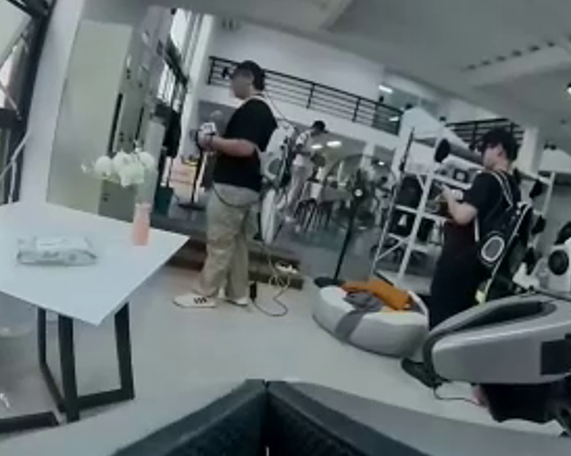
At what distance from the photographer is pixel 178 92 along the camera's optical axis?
4.307 meters

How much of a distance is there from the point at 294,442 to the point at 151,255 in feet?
2.971

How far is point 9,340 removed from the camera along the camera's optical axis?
47.90 inches

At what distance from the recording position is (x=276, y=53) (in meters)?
4.454

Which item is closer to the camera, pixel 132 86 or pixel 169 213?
pixel 132 86

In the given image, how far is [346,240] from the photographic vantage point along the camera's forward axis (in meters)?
3.388

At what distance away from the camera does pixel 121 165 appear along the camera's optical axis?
32.70 inches

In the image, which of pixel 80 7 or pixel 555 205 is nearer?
pixel 80 7

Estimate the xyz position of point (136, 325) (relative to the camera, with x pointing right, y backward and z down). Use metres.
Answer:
(-0.897, -1.740, 0.598)

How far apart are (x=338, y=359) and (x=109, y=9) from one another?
3.296 metres

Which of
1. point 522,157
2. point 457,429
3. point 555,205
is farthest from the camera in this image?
point 522,157

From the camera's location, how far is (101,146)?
1947 mm

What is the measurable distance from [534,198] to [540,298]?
4.547m

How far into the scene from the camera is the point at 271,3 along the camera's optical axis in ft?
9.770

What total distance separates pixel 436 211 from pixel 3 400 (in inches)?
153.77

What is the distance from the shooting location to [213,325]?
2.017m

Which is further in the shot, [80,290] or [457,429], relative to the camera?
[80,290]

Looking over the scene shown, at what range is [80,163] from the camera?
1940 millimetres

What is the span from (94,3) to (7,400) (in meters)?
2.648

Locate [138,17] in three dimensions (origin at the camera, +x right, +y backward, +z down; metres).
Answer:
(-1.522, -2.756, -2.241)

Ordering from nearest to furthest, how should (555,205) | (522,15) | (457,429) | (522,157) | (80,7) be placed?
1. (457,429)
2. (80,7)
3. (522,15)
4. (555,205)
5. (522,157)

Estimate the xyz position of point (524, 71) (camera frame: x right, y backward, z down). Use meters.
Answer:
(2.531, -2.708, -1.633)

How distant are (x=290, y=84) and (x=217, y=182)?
10.065 feet
